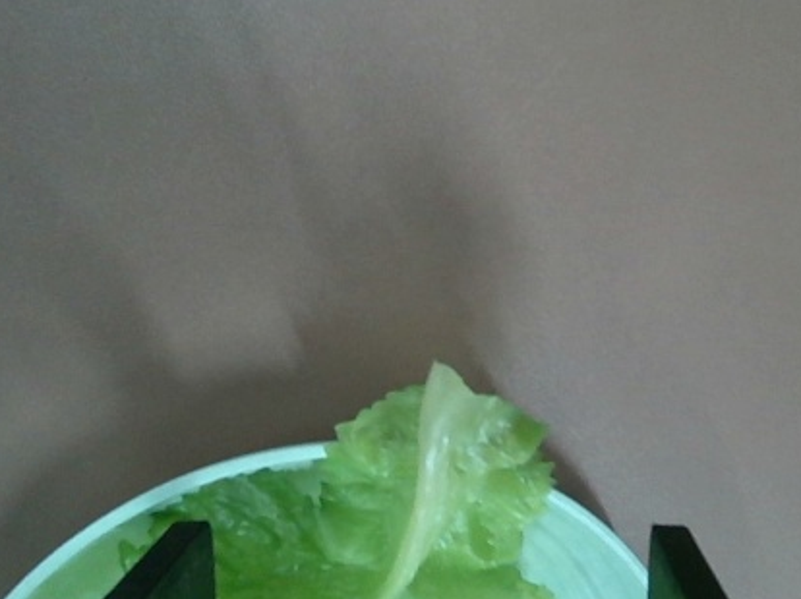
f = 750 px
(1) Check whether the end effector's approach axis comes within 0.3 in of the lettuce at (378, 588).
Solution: No
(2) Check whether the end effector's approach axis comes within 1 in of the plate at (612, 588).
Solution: No
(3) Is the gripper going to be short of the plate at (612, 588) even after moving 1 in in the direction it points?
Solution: Yes
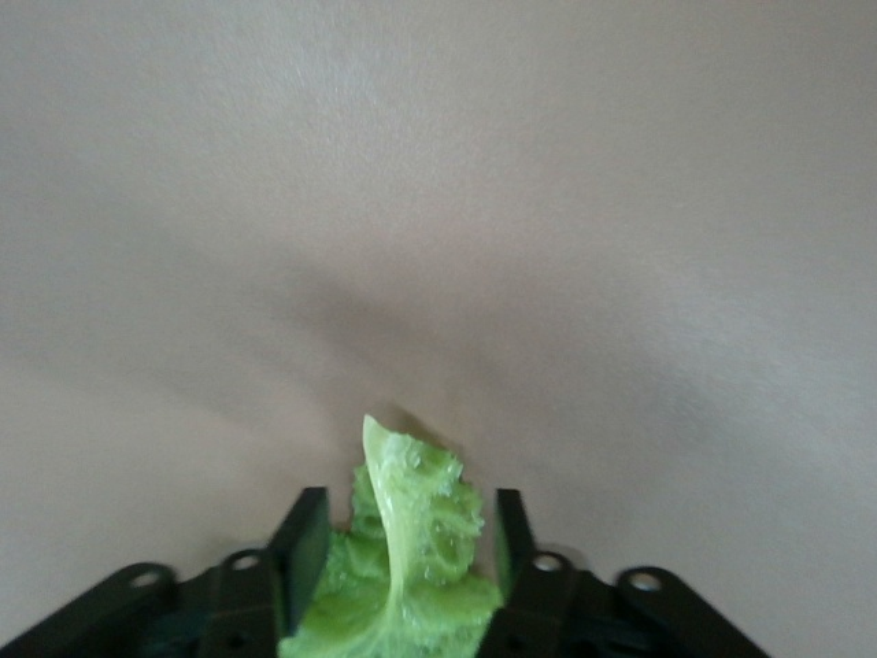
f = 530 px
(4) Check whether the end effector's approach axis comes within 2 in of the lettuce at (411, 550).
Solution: Yes
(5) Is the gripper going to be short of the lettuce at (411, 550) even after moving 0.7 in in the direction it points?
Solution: Yes
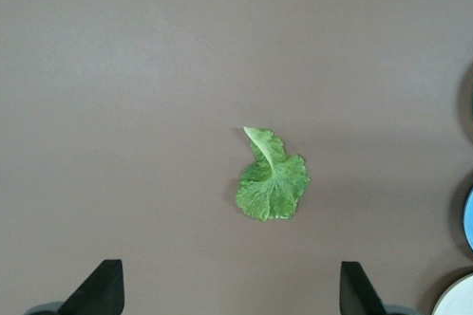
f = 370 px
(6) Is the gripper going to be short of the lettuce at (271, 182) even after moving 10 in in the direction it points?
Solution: Yes
